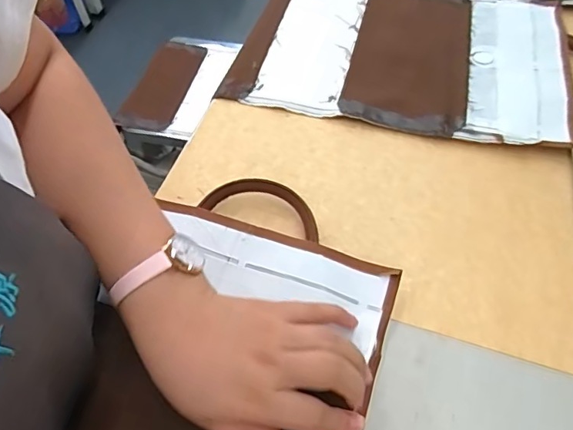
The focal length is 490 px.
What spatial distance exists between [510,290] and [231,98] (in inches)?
12.19

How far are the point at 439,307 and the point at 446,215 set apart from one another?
0.282ft

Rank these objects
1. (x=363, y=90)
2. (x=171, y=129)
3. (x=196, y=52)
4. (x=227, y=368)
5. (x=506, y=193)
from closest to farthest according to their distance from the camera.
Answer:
1. (x=227, y=368)
2. (x=506, y=193)
3. (x=363, y=90)
4. (x=171, y=129)
5. (x=196, y=52)

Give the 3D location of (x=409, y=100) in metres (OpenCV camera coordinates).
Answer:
(0.121, -0.113, 0.480)

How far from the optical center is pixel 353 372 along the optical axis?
1.001 feet

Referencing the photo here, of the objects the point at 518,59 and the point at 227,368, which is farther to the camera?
the point at 518,59

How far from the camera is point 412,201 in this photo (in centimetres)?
42.3

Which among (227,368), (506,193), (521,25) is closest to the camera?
(227,368)

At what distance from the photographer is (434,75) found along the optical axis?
50.1 cm

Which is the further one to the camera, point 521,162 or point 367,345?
point 521,162

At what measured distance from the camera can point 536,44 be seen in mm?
526

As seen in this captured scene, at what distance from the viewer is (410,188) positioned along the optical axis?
433 mm

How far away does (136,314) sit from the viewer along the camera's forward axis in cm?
29.9

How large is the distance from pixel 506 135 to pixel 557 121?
0.175 feet

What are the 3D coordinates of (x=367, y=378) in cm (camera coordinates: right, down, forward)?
(5.2, 10.5, 32.0)

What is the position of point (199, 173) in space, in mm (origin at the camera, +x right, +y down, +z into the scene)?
(-78, -37, 435)

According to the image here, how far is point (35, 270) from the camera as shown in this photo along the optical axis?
21.2cm

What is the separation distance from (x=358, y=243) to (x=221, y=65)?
0.687 meters

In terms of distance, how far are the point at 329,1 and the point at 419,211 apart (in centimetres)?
30.7

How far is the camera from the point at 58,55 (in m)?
0.324

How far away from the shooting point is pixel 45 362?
8.83 inches

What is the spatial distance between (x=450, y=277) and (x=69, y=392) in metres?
0.276

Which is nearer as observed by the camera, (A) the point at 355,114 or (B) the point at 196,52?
(A) the point at 355,114
